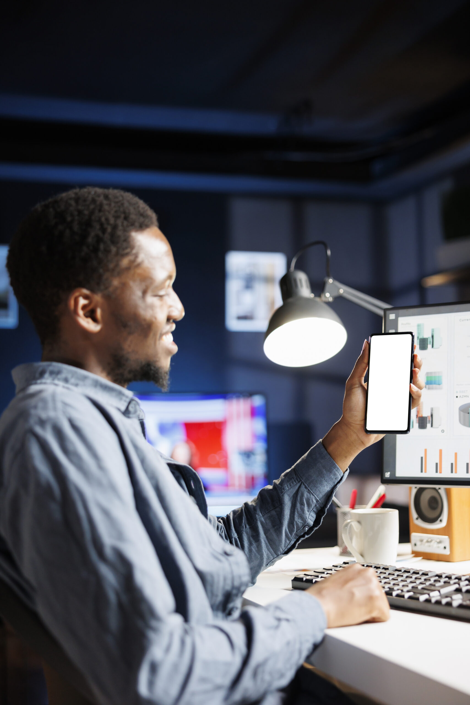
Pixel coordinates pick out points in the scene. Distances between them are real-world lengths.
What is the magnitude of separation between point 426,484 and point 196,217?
3.13m

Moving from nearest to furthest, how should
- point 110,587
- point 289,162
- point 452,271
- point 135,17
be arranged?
point 110,587 → point 135,17 → point 452,271 → point 289,162

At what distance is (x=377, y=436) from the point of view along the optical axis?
1.25m

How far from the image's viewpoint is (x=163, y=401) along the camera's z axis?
356cm

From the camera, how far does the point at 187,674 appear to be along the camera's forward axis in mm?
630

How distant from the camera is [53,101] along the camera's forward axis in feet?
11.1

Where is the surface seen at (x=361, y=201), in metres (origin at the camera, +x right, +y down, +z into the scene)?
(0.89, -1.06, 4.42)

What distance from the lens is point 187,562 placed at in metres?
0.74

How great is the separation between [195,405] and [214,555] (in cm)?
282

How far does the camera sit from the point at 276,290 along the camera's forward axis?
4145mm

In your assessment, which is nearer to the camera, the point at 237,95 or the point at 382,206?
the point at 237,95

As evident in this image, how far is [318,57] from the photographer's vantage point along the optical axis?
3.01 m

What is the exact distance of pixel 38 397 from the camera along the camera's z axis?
743 millimetres

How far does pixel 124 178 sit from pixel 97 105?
485mm

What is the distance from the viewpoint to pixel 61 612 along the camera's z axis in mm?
640

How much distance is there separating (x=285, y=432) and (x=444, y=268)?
4.81 ft

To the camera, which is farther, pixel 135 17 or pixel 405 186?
pixel 405 186

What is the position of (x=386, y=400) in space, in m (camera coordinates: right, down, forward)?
(0.29, 0.09, 1.20)

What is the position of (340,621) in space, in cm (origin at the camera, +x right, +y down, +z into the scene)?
(14, 35, 82)

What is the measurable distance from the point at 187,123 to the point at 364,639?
3.42m

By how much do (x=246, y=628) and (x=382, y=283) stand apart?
3.92 m

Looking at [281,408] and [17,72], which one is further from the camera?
[281,408]

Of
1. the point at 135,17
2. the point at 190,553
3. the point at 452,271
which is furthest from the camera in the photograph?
the point at 452,271
